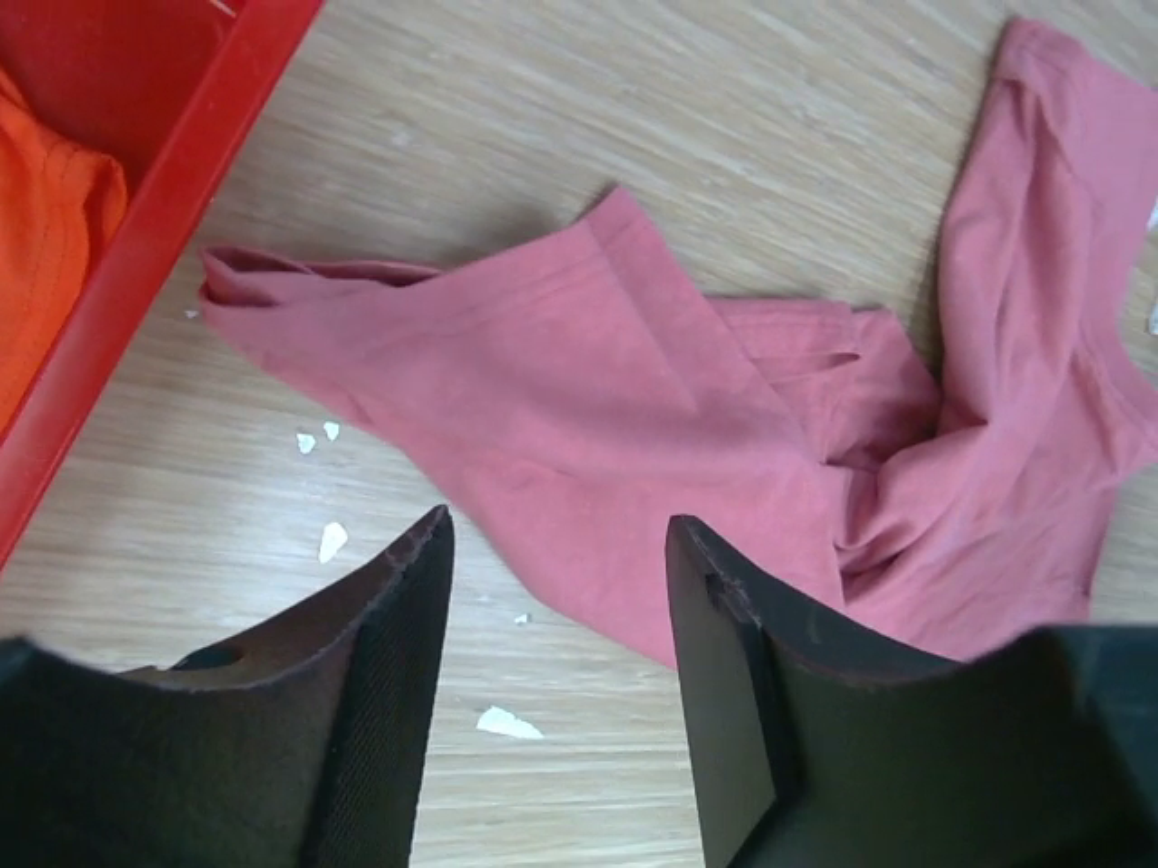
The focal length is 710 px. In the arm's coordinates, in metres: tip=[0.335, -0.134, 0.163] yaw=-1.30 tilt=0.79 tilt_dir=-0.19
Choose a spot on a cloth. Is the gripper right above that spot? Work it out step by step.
Cloth: at (581, 398)
Spot straight below the gripper: (426, 428)
Gap right in the picture ≈ 0.065 m
Gap up in the picture ≈ 0.007 m
Picture right, in the arm's axes = (cos(yaw), sin(yaw)) = (cos(-1.30), sin(-1.30)) = (0.267, -0.964)
Picture up, in the arm's axes = (-sin(yaw), cos(yaw)) = (0.964, 0.267)
Move = gap right * picture right + gap up * picture up = 0.065 * (0.267, -0.964) + 0.007 * (0.964, 0.267) = (0.024, -0.061) m
Goal = tip + move = (0.335, -0.134) + (0.024, -0.061) = (0.359, -0.195) m
Length of the move = sqrt(0.024^2 + (-0.061)^2) = 0.066 m
Lined up (within 0.02 m)? 0.066 >= 0.02, so no
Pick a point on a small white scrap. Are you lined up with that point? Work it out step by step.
Small white scrap: at (496, 722)
Spot straight below the gripper: (426, 428)
Gap right in the picture ≈ 0.033 m
Gap up in the picture ≈ -0.146 m
Picture right, in the arm's axes = (cos(yaw), sin(yaw)) = (cos(-1.30), sin(-1.30)) = (0.267, -0.964)
Picture up, in the arm's axes = (-sin(yaw), cos(yaw)) = (0.964, 0.267)
Move = gap right * picture right + gap up * picture up = 0.033 * (0.267, -0.964) + (-0.146) * (0.964, 0.267) = (-0.132, -0.071) m
Goal = tip + move = (0.335, -0.134) + (-0.132, -0.071) = (0.203, -0.205) m
Length of the move = sqrt((-0.132)^2 + (-0.071)^2) = 0.150 m
Lined up (within 0.02 m)? 0.150 >= 0.02, so no
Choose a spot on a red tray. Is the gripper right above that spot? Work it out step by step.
Red tray: at (154, 82)
Spot straight below the gripper: (426, 428)
Gap right in the picture ≈ -0.078 m
Gap up in the picture ≈ 0.114 m
Picture right, in the arm's axes = (cos(yaw), sin(yaw)) = (cos(-1.30), sin(-1.30)) = (0.267, -0.964)
Picture up, in the arm's axes = (-sin(yaw), cos(yaw)) = (0.964, 0.267)
Move = gap right * picture right + gap up * picture up = -0.078 * (0.267, -0.964) + 0.114 * (0.964, 0.267) = (0.089, 0.106) m
Goal = tip + move = (0.335, -0.134) + (0.089, 0.106) = (0.424, -0.028) m
Length of the move = sqrt(0.089^2 + 0.106^2) = 0.138 m
Lined up (within 0.02 m)? 0.138 >= 0.02, so no
